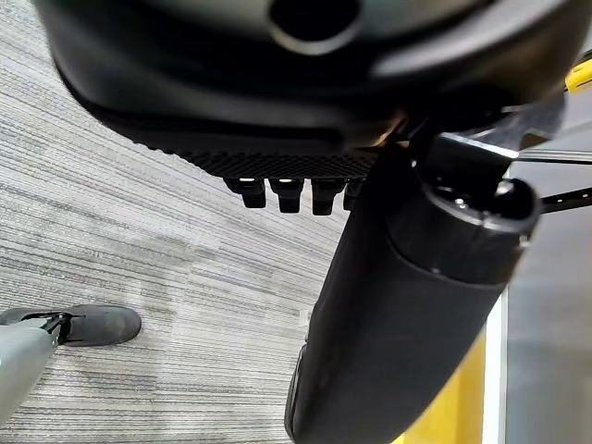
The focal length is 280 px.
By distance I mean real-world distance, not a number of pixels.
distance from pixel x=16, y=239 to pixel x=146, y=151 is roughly 24.8 cm
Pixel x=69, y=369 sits 44.6 cm from the camera.
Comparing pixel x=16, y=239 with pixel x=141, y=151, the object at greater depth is pixel x=141, y=151.
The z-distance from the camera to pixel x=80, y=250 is 47.3 cm.
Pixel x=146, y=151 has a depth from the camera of 54.8 cm.
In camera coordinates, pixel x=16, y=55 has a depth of 45.8 cm.
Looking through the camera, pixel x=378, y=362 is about 7.9 cm away.
